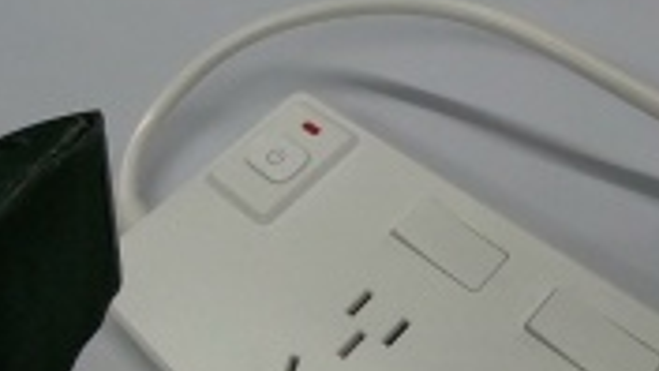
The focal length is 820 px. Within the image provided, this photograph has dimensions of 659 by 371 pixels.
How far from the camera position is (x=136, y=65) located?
0.324 meters

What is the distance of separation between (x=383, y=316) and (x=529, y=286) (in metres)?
0.036

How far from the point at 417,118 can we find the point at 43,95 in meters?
0.150

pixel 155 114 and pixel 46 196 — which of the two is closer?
pixel 46 196

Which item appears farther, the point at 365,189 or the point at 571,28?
the point at 571,28

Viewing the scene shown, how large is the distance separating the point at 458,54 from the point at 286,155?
0.085m

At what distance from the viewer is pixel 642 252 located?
22.3 centimetres

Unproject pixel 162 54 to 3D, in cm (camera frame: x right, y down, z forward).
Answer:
(-6.5, -5.2, 32.5)

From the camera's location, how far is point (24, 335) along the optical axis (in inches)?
3.04

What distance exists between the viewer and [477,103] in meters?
0.271

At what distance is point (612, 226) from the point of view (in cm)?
23.1

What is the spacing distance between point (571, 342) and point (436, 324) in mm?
32

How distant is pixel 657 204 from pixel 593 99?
4.5 centimetres

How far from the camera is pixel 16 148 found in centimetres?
8.4

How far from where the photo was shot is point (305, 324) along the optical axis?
0.207 meters

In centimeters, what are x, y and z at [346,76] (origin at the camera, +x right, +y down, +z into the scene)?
(0.7, -4.0, 29.3)

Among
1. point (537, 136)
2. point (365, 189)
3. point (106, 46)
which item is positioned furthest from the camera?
point (106, 46)

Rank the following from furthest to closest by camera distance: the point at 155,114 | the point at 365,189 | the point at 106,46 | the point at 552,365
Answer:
the point at 106,46 > the point at 155,114 > the point at 365,189 > the point at 552,365

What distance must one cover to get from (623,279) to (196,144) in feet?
0.490

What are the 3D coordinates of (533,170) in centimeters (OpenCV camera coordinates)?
(6.4, -0.5, 24.9)

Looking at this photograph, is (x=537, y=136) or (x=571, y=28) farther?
(x=571, y=28)

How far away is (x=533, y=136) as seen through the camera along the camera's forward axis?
257 millimetres

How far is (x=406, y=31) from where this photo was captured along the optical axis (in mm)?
301
